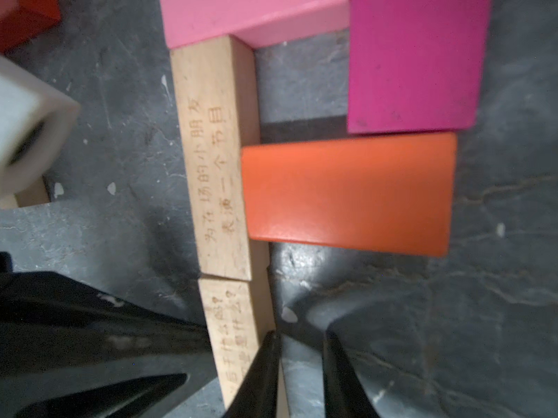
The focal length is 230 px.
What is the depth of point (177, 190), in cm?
10.8
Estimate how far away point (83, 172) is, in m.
0.131
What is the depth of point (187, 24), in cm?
7.2
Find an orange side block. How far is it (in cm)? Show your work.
Location: (361, 193)
Edge pixels: (243, 194), (452, 194)
Span in pixels = 452 - 243 = 209 px
True span ≈ 6.0 cm
Distance from the camera = focal length × true span / span in pixels = 230 × 6.0 / 209 = 6.6 cm
